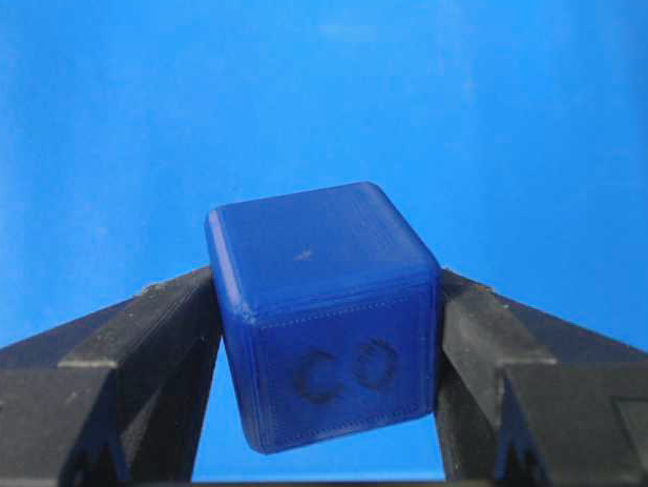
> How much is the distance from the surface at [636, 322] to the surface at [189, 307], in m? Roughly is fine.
Estimated: 0.28 m.
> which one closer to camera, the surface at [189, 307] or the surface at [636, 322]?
The surface at [189, 307] is closer.
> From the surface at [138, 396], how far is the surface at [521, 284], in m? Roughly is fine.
Roughly 0.27 m.
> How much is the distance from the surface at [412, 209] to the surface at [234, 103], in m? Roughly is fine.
Estimated: 0.10 m.
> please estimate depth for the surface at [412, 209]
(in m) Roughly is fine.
About 0.34 m from the camera.
